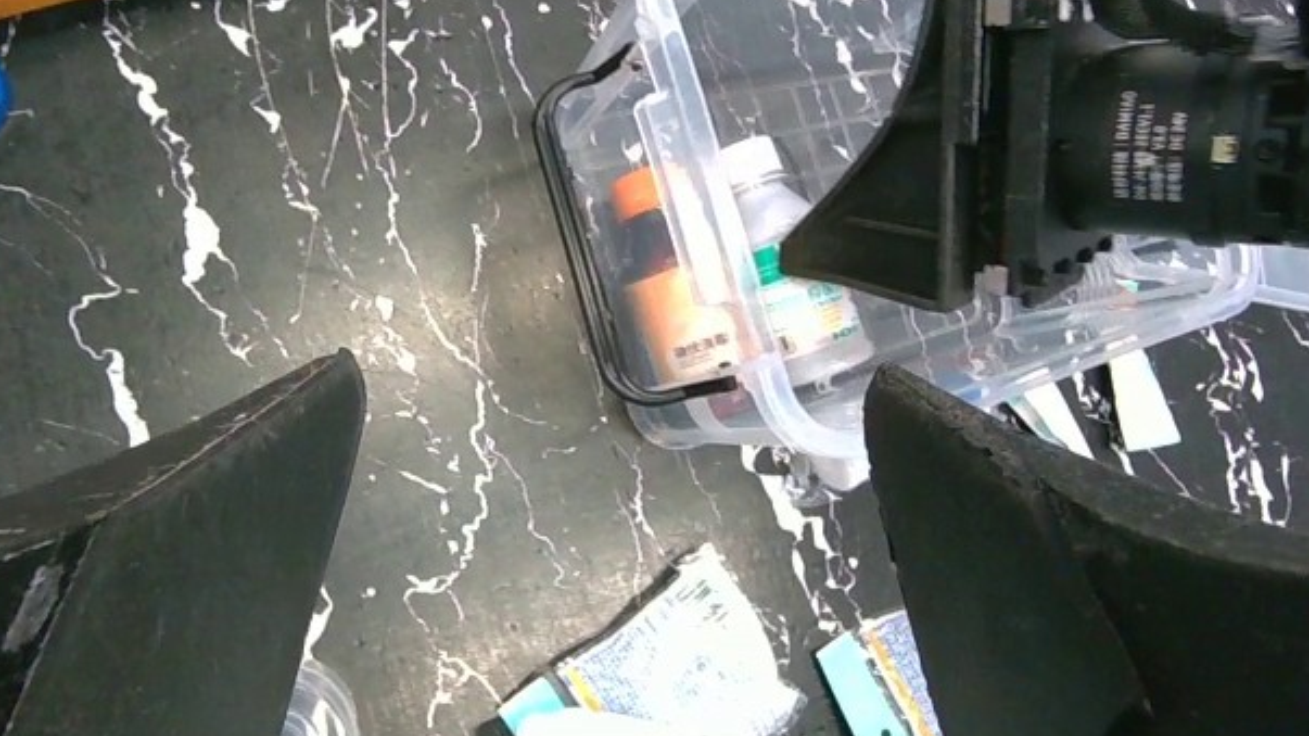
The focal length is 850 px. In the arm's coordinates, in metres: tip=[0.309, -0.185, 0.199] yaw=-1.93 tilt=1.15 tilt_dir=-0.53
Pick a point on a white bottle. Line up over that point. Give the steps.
White bottle: pixel (815, 322)
Going straight down, the gripper lands at: (438, 436)
Offset right in the picture ≈ 0.134 m
Offset up in the picture ≈ 0.045 m
Picture right, in the arm's axes = (cos(yaw), sin(yaw)) = (cos(-1.93), sin(-1.93)) = (-0.352, -0.936)
Picture up, in the arm's axes = (-sin(yaw), cos(yaw)) = (0.936, -0.352)
Move = offset right · picture right + offset up · picture up = 0.134 · (-0.352, -0.936) + 0.045 · (0.936, -0.352) = (-0.005, -0.141) m
Goal = tip + move = (0.309, -0.185) + (-0.005, -0.141) = (0.304, -0.326) m
Length of the move = √((-0.005)² + (-0.141)²) = 0.141 m
Already lined up (within 0.02 m)? 0.141 ≥ 0.02, so no
